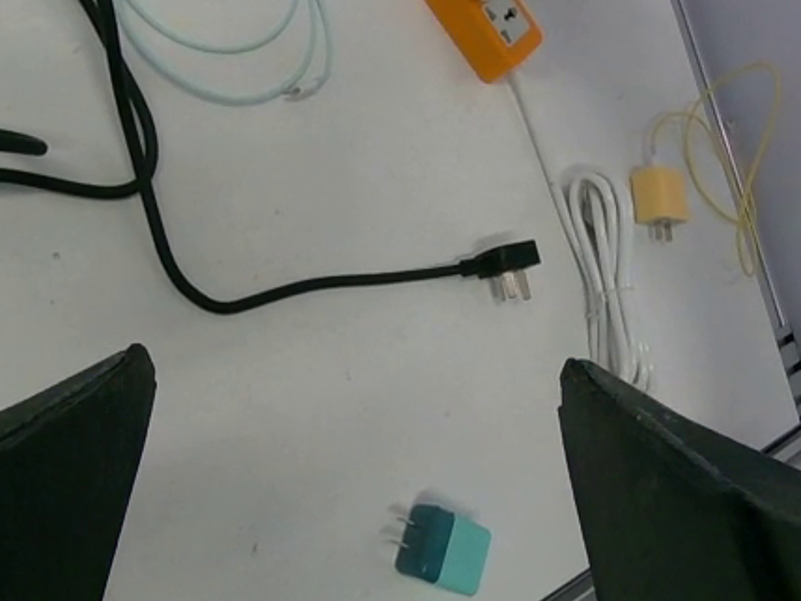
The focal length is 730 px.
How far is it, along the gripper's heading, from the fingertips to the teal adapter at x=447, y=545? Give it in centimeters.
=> 6.9 cm or so.
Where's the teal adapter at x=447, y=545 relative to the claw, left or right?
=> Looks like right.
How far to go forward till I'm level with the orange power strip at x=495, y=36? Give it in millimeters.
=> About 377 mm.
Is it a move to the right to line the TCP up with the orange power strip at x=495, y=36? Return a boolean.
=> True
